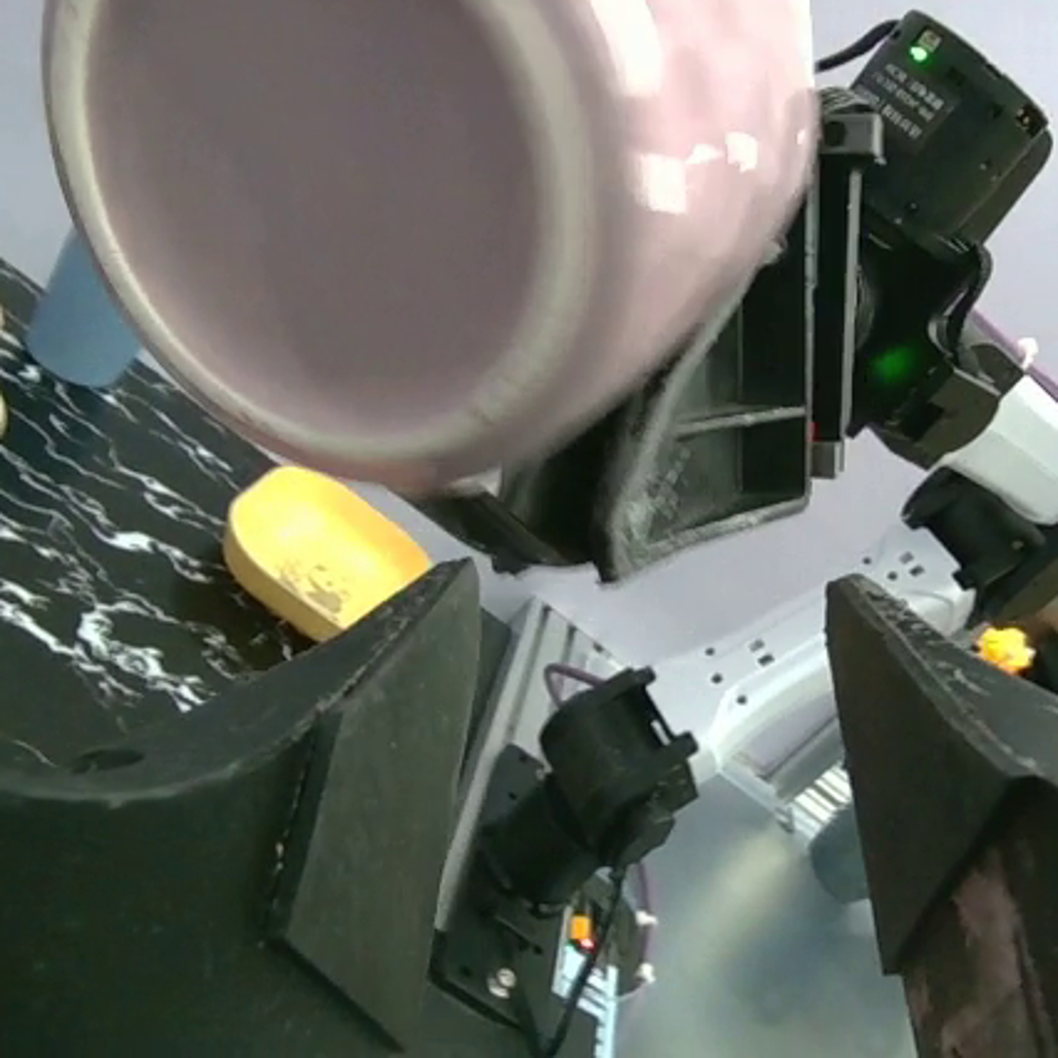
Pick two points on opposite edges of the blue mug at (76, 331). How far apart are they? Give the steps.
True size: about 7.7 cm
Endpoints: (49, 281), (106, 386)
Size in pixels = sqrt((106 - 49)^2 + (386 - 281)^2) = 119 px
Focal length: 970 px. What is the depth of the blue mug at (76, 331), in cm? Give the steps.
Distance = focal length * true size / size in pixels = 970 * 7.7 / 119 = 62.8 cm
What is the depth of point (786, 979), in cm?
70.3
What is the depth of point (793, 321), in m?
0.23
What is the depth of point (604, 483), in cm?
17.8
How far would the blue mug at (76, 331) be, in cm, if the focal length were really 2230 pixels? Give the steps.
Distance = focal length * true size / size in pixels = 2230 * 7.7 / 119 = 144.3 cm
